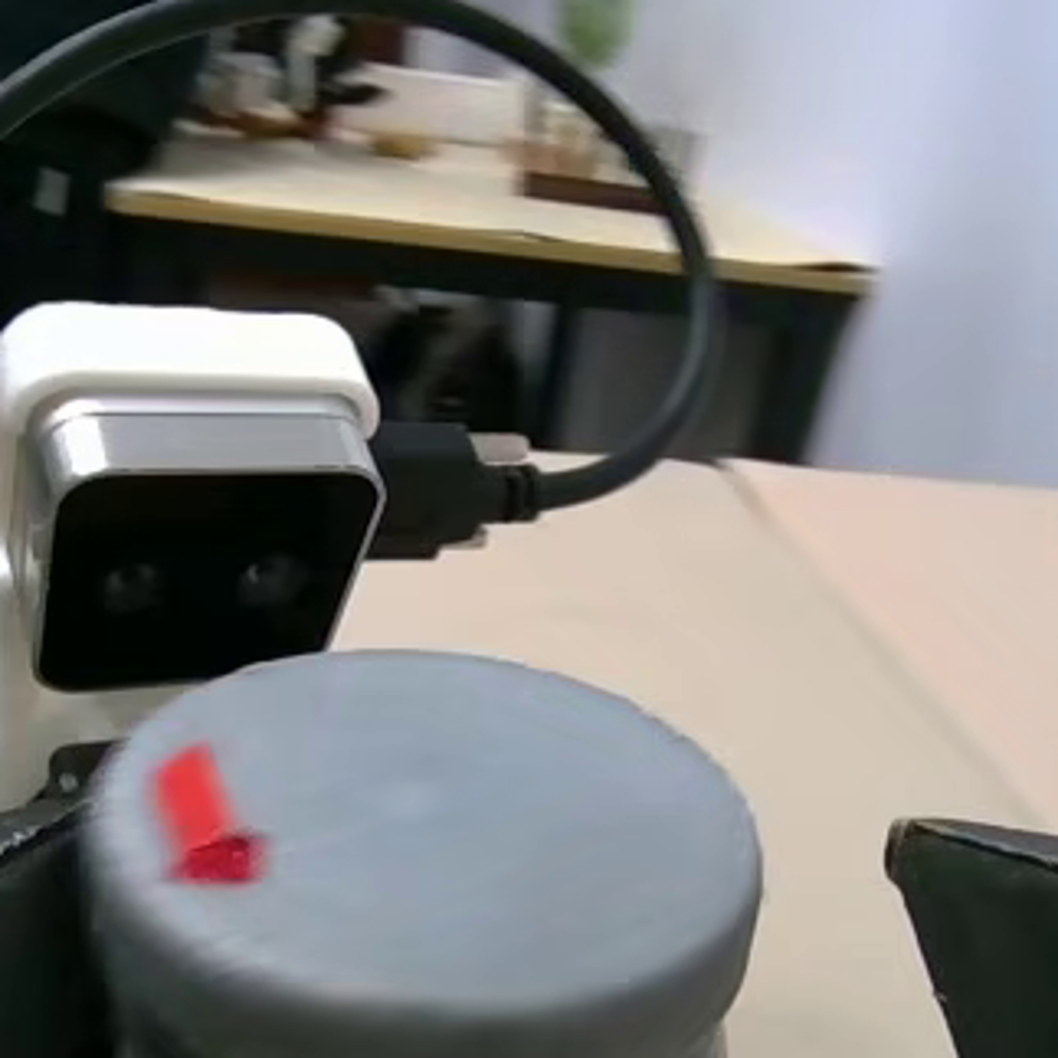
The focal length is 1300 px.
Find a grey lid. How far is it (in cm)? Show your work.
Location: (496, 915)
Edges: (85, 859), (755, 904)
Span in pixels = √((755 - 85)² + (904 - 859)²) = 672 px
Actual span ≈ 4.4 cm
Depth = focal length × actual span / span in pixels = 1300 × 4.4 / 672 = 8.5 cm
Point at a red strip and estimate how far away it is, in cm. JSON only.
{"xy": [211, 850], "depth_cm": 8.3}
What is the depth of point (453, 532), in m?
0.186
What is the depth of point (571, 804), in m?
0.092
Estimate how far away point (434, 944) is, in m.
0.078
